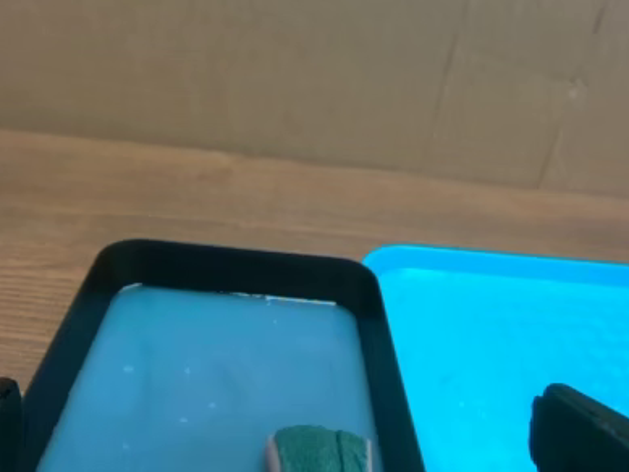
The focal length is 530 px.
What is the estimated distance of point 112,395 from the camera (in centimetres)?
29.0

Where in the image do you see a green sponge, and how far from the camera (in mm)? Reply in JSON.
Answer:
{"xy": [320, 466], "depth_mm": 249}

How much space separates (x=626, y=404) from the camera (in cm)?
34.9

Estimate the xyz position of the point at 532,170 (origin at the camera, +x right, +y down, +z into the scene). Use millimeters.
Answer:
(261, -79, 645)

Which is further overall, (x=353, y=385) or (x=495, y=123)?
(x=495, y=123)

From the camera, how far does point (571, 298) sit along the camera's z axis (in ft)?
1.461

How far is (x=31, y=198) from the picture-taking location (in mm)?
465

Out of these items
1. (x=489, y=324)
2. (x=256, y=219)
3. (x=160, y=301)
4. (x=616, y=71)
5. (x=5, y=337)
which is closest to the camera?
(x=5, y=337)

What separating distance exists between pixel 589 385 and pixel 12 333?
0.377 m

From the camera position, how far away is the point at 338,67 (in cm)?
57.5

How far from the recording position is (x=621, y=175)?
25.74 inches

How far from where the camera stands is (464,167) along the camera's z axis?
64.1 centimetres

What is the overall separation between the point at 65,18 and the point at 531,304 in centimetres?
53.9

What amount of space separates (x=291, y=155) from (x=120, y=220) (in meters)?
0.240

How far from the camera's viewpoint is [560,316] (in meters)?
0.423

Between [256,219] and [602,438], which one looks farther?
[256,219]

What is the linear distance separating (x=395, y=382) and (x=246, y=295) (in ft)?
0.432

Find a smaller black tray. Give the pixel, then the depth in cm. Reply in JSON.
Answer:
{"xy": [230, 262], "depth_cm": 36.8}

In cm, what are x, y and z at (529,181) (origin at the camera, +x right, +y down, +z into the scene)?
(26.0, -6.6, 65.3)
